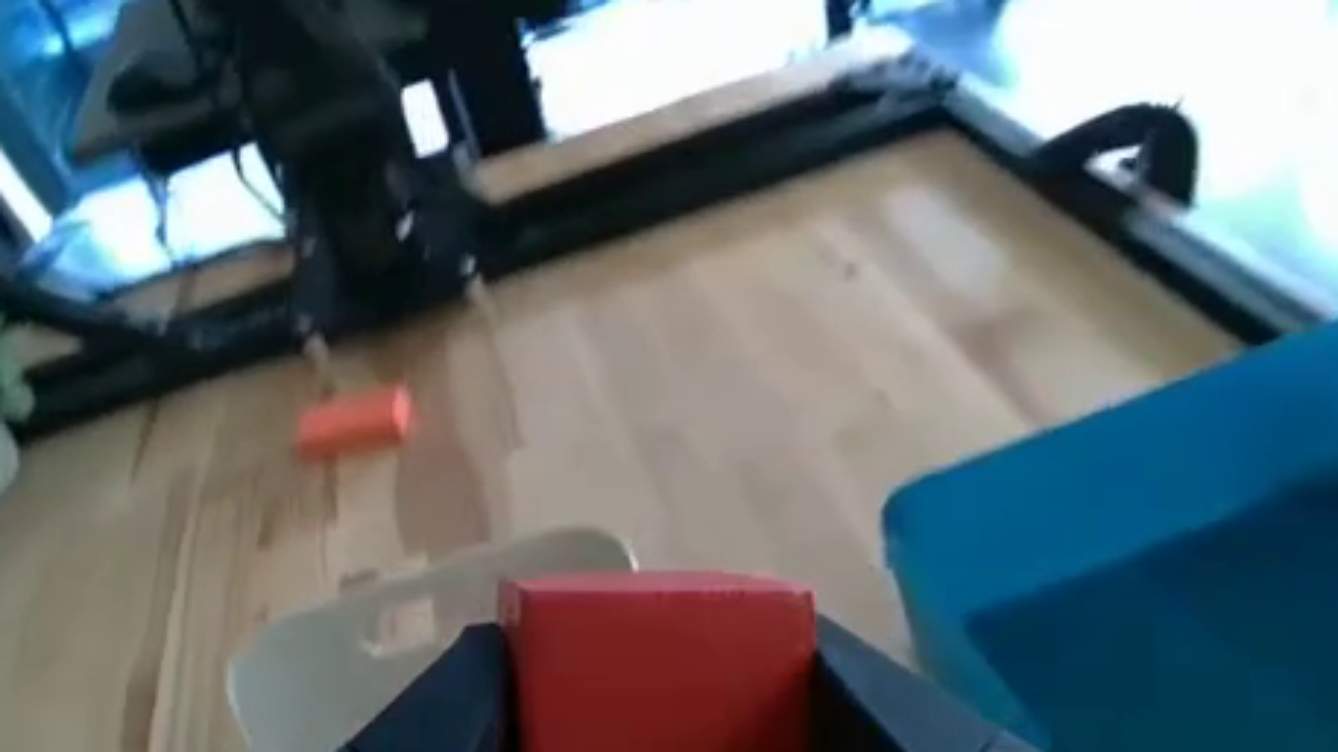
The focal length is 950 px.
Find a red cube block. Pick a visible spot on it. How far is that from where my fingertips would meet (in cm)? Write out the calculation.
Where the fingertips would meet: at (642, 664), depth ≈ 10.9 cm
Red cube block: at (660, 724), depth ≈ 8.9 cm
Ahead = object depth − fingertip depth = 8.9 − 10.9 = -2.0 cm
Right of the fingertips ≈ 0.0 cm
Down from the fingertips ≈ 0.2 cm
Distance = √(ahead² + right² + down²) = √((-2.0)² + 0.0² + 0.2²) = 2.0 cm
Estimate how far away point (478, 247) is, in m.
0.610
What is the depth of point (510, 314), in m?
0.570
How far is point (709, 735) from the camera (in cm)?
9.0
